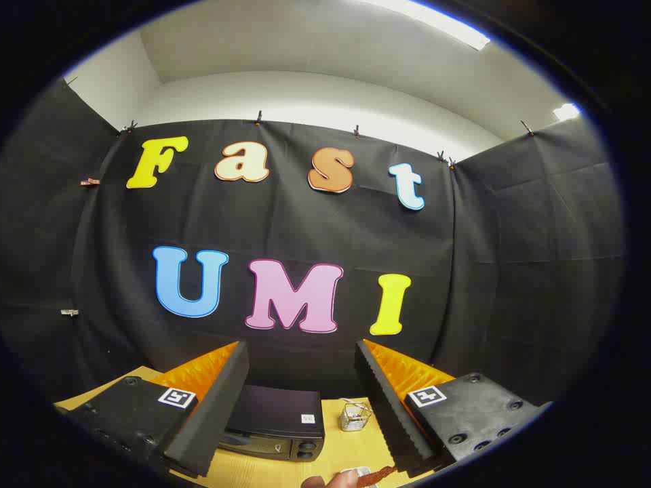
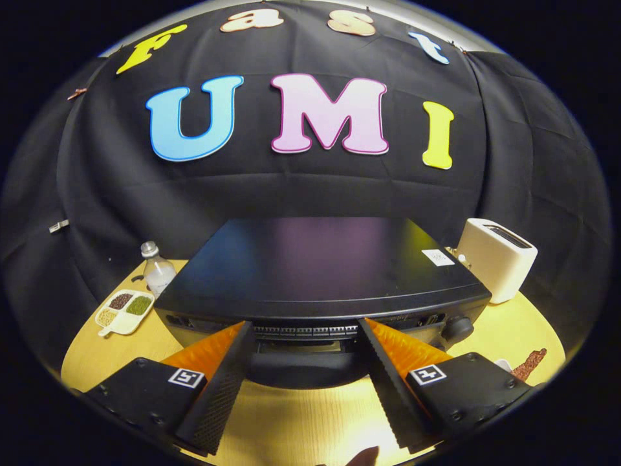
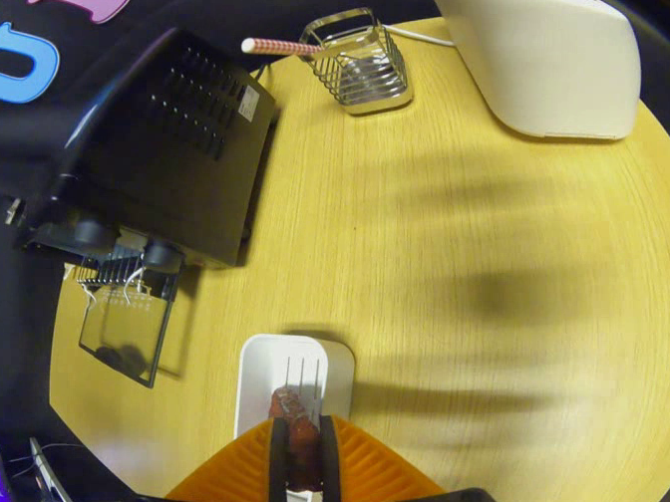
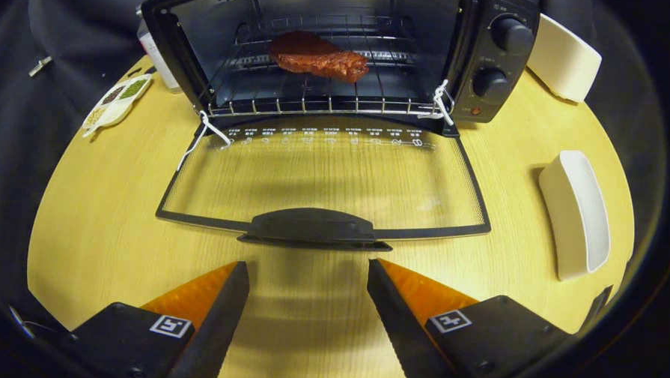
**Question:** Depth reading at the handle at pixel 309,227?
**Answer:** approximately 7.3 inches

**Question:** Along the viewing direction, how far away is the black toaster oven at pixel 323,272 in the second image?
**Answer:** approximately 7.2 inches

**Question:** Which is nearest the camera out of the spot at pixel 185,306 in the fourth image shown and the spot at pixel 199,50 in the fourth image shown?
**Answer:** the spot at pixel 185,306 in the fourth image shown

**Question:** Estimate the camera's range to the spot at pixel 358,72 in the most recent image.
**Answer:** approximately 7.0 inches

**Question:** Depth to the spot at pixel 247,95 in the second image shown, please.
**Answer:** approximately 18.4 inches

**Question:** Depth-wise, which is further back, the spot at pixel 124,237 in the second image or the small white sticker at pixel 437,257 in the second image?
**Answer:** the spot at pixel 124,237 in the second image

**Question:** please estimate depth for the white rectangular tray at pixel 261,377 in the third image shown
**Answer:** approximately 8.8 inches

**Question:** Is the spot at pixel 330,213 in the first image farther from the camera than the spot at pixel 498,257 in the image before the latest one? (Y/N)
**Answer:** Y

